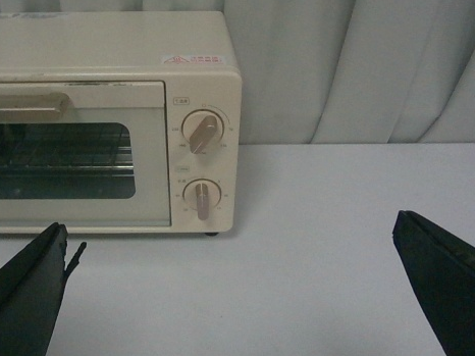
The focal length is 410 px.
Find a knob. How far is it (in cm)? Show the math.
Position in the image: (206, 133)
Edges: (185, 138), (221, 120)
Apparent span = sqrt((221 - 185)^2 + (138 - 120)^2) = 40 px
Actual span: about 3.5 cm
Depth = focal length * actual span / apparent span = 410 * 3.5 / 40 = 35.9 cm
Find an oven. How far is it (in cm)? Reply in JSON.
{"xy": [49, 119], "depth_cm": 31.7}
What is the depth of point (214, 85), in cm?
33.2
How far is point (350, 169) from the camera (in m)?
0.56
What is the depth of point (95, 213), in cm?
41.2
